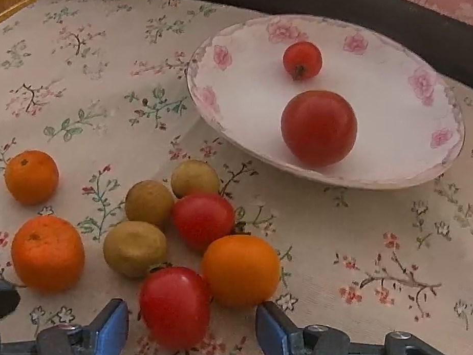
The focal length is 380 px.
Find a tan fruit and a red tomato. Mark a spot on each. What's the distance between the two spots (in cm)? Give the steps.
Tan fruit: pixel (134, 247), depth ≈ 16.7 cm
Red tomato: pixel (174, 297), depth ≈ 14.9 cm
Gap in the image plane ≈ 2.6 cm
Depth gap = 16.7 − 14.9 = 1.8 cm
Straight-line distance = √(gap in the image plane² + depth gap²) = √(2.6² + 1.8²) = 3.2 cm
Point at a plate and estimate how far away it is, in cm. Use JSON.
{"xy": [407, 112], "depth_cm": 22.9}
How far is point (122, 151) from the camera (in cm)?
23.3
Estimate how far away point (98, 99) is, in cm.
25.8
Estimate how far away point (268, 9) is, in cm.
32.8
